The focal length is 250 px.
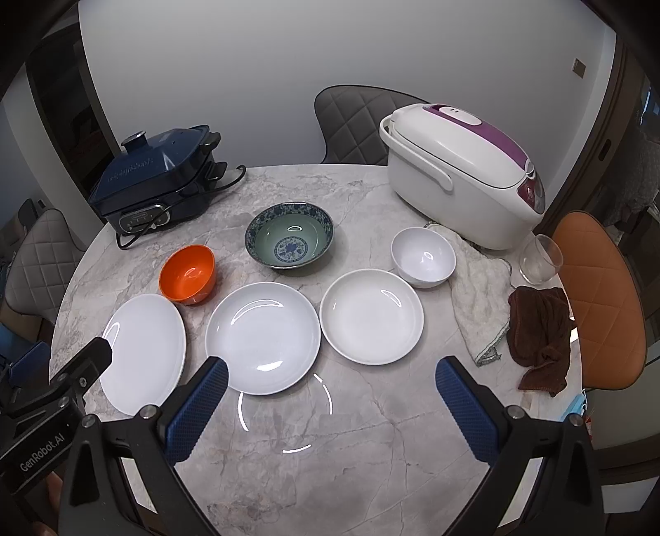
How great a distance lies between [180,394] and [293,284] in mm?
334

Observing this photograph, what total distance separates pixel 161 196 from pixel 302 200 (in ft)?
1.009

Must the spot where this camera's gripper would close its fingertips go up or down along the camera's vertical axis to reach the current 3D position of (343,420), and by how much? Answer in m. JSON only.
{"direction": "down", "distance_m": 0.142}

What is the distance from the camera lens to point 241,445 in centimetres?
27.6

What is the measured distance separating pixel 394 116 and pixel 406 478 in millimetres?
601

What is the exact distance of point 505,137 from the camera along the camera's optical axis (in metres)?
0.328

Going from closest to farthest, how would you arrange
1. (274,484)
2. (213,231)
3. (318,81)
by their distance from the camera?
(274,484) → (213,231) → (318,81)

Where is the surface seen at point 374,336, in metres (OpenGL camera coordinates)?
(0.063, -0.075, -0.358)

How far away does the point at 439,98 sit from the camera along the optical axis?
0.659 metres

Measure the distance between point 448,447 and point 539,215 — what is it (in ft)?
1.281

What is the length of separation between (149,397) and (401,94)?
100.5 cm

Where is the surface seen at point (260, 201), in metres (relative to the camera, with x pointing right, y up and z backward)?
(-0.155, 0.184, -0.519)

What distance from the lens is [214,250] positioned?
0.449 m

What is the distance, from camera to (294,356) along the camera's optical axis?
34.4cm

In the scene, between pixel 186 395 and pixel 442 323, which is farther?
pixel 442 323

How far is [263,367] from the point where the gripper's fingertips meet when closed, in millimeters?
242

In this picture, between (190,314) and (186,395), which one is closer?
(186,395)

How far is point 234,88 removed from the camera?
66.2 centimetres

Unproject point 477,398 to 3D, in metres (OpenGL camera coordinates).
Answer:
(0.052, -0.040, -0.072)

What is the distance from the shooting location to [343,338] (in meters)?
0.357

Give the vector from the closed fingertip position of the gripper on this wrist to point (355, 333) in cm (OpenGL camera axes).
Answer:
(3.4, -3.5, -23.2)

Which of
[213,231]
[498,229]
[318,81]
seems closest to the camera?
[498,229]

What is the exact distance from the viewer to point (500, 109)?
2.062 ft

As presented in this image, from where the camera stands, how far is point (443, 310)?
0.376m

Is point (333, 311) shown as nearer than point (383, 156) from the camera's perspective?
Yes

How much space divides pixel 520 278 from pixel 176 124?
4.183ft

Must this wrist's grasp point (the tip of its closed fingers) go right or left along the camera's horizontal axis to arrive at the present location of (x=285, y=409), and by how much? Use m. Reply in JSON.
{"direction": "left", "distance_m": 0.063}
